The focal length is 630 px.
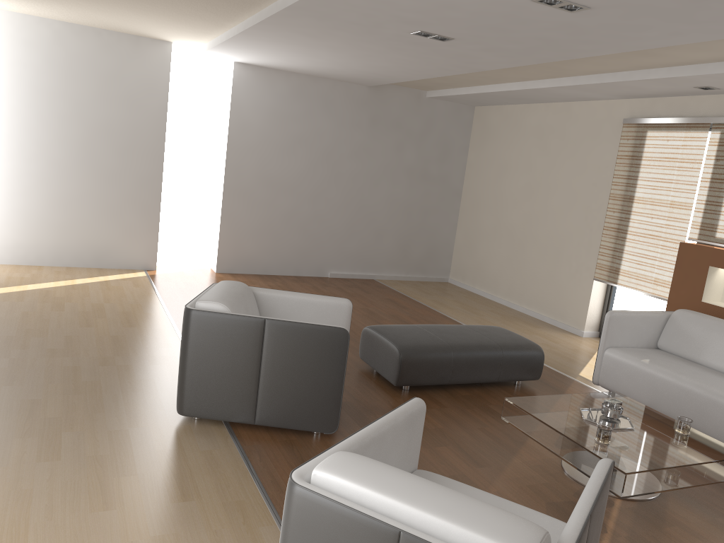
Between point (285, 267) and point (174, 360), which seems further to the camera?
point (285, 267)

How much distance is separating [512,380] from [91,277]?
4.49 m

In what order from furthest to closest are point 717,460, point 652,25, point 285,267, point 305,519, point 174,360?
point 285,267, point 174,360, point 652,25, point 717,460, point 305,519

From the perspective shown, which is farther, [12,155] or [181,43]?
[181,43]

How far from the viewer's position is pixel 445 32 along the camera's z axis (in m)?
4.41

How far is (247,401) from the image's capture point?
11.3ft

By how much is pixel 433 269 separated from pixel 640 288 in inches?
132

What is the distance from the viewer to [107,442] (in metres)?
3.16

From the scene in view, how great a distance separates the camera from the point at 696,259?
5495 mm

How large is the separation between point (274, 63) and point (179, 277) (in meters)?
2.65

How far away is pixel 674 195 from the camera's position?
5809mm

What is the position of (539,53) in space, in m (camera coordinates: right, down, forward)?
(1.33, -1.64, 4.72)

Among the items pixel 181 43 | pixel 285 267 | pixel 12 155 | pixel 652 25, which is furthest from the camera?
pixel 285 267

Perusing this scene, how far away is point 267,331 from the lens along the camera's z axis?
3365 millimetres

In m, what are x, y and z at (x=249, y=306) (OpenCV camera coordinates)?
(-0.68, 0.21, 3.78)

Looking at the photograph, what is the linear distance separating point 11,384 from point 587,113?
19.7ft

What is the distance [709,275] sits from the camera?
5.40m

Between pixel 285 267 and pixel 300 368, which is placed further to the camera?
pixel 285 267

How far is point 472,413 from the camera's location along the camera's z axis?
13.6 feet

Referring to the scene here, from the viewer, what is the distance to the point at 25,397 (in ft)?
11.7

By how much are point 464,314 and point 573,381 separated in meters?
2.12

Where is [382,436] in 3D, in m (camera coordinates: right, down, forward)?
(0.07, 0.57, 2.15)

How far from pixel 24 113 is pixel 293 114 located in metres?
2.93
